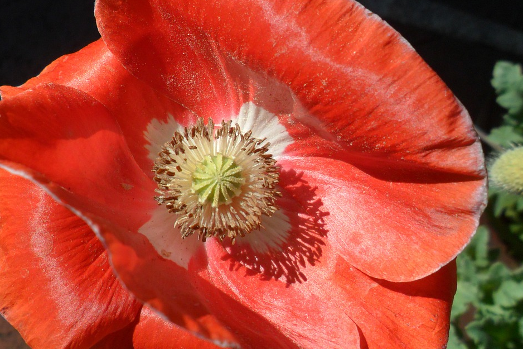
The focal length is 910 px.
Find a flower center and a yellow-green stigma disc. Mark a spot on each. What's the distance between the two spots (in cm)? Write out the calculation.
Flower center: pixel (216, 180), depth ≈ 15.1 cm
Yellow-green stigma disc: pixel (217, 180), depth ≈ 15.1 cm
Offset across the image ≈ 0.0 cm
Depth offset = 15.1 - 15.1 = 0.0 cm
Straight-line distance = √(offset across the image² + depth offset²) = √(0.0² + 0.0²) = 0.0 cm
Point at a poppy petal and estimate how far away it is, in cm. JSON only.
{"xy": [301, 81], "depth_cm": 13.4}
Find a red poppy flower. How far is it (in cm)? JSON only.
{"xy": [233, 180], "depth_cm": 15.2}
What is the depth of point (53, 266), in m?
0.142
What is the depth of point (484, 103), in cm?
21.8
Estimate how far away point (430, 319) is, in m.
0.140
